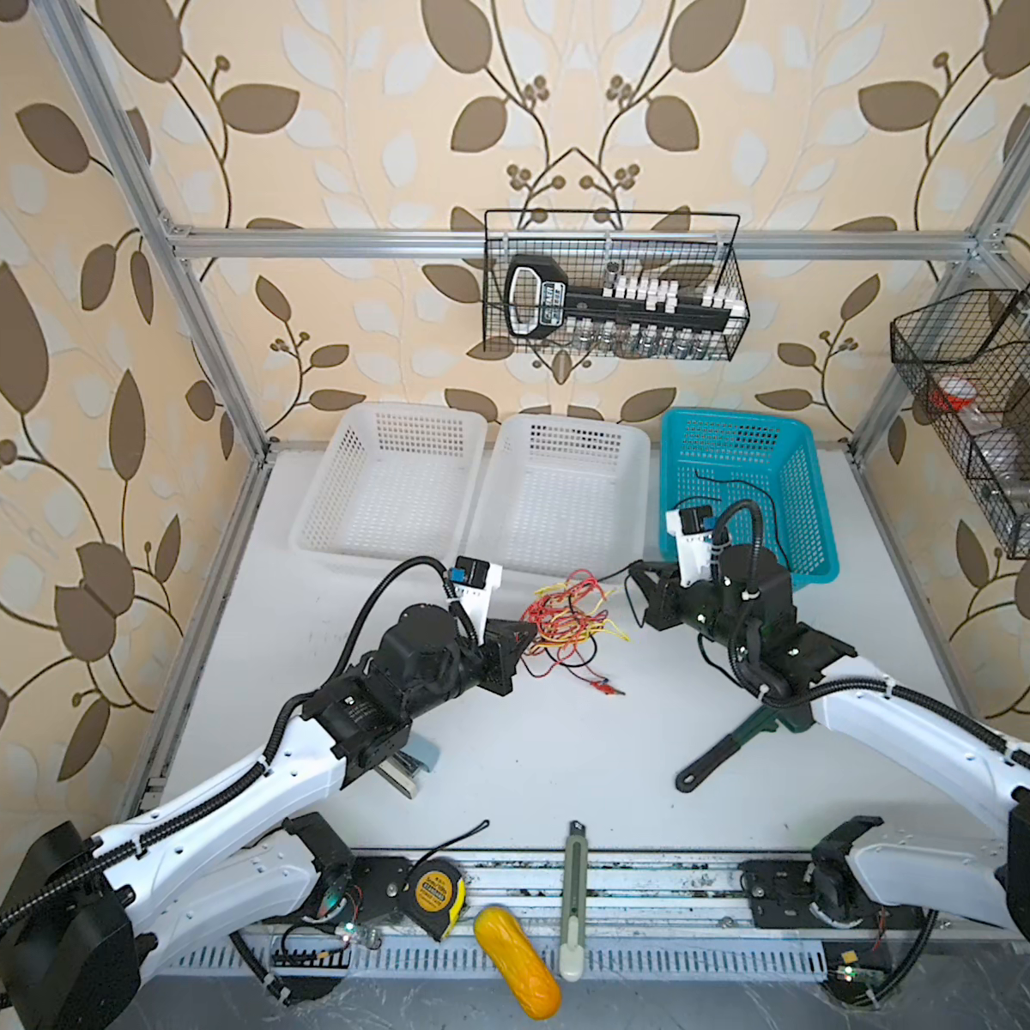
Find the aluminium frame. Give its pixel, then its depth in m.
(438, 909), 0.712 m
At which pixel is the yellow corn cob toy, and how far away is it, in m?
(515, 956), 0.681 m
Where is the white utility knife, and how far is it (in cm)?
(575, 845), 77.9 cm
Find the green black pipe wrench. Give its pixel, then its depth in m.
(753, 727), 0.865 m
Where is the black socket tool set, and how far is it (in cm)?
(541, 300), 85.5 cm
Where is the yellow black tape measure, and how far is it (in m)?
(433, 892), 0.724 m
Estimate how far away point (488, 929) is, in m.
0.694
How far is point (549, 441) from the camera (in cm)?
114.4
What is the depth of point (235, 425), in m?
1.195
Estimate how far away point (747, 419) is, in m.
1.129
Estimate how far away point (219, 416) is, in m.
1.147
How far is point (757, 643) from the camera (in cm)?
63.4
